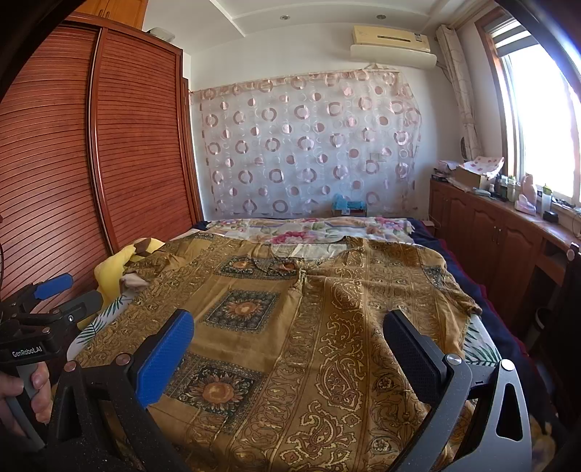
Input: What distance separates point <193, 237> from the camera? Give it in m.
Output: 0.530 meters
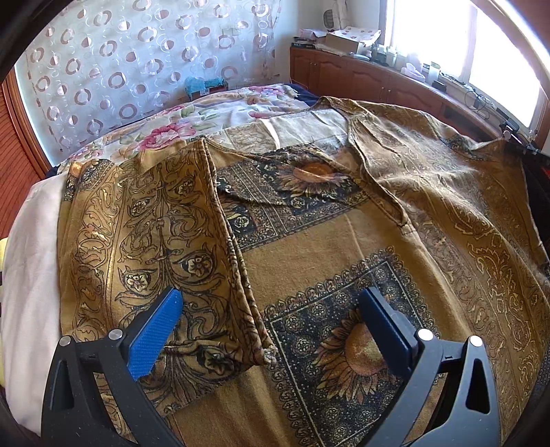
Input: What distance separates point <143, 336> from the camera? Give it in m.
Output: 0.065 meters
